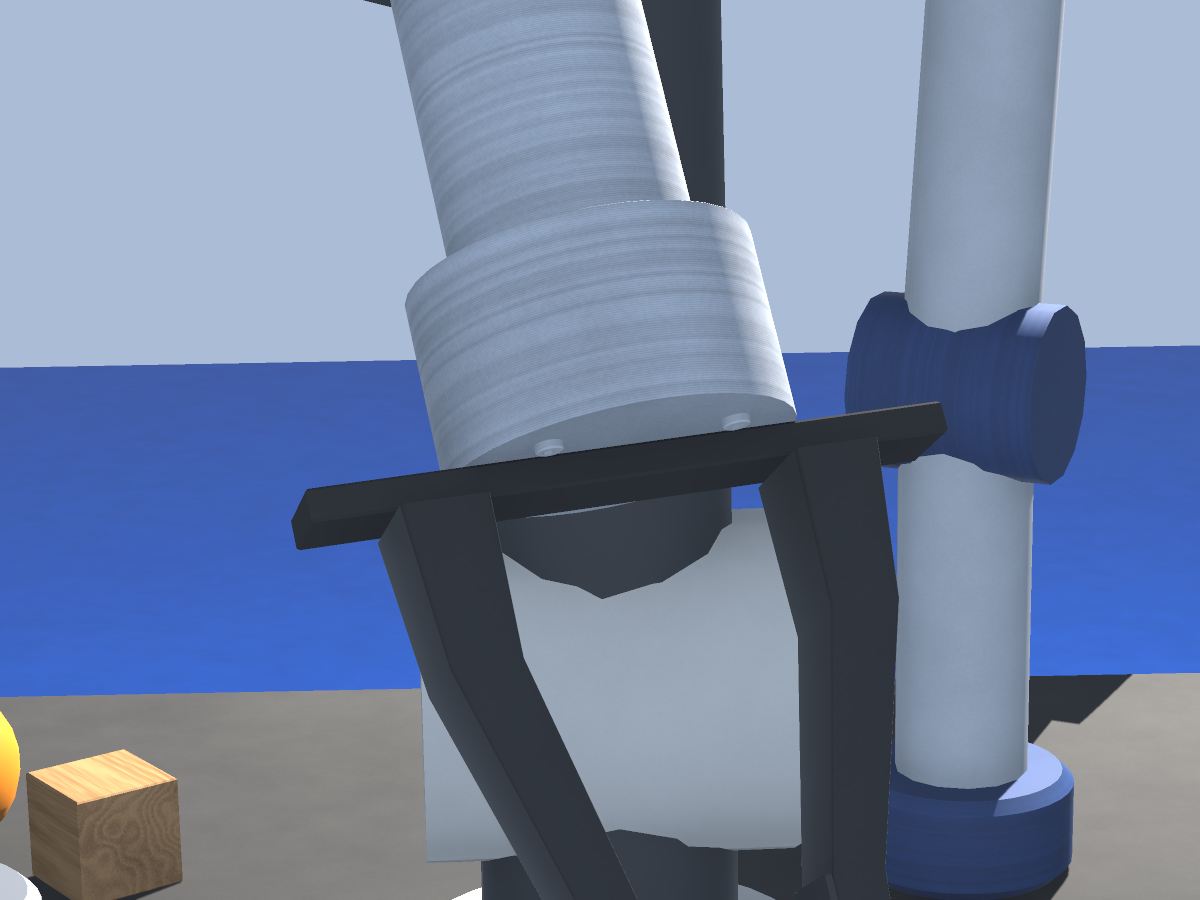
From where this photo was taken, how far away is pixel 740,491? -> 448.2cm
Verify: pixel 44,853 has smaller depth from the camera than pixel 765,678. -> No
In terms of distance from the camera, does the block seen at 104,827 exceed pixel 707,795? -> Yes
What is the true 3D distance from the block seen at 104,827 to pixel 44,853? -> 3.2cm
Which has the larger distance to the camera, pixel 745,856 or pixel 625,636? -> Pixel 745,856
Tell me the distance from the viewpoint to pixel 35,654. -> 373.8cm
